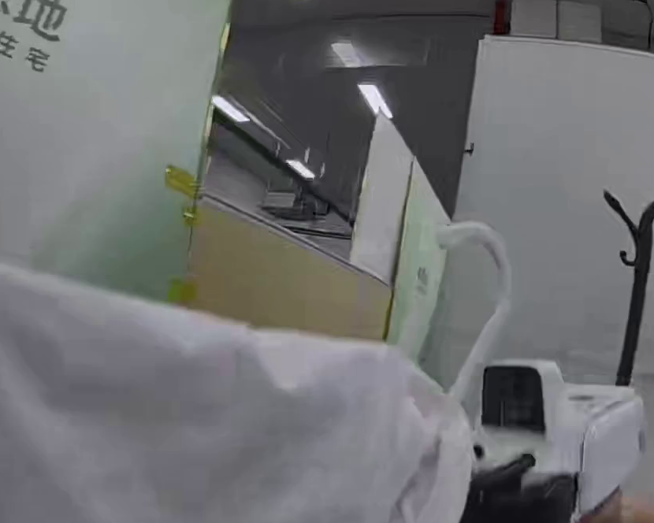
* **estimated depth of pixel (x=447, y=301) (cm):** 100.4
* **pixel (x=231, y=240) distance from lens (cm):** 109.9
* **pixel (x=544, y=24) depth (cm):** 428.0
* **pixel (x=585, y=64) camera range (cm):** 97.2
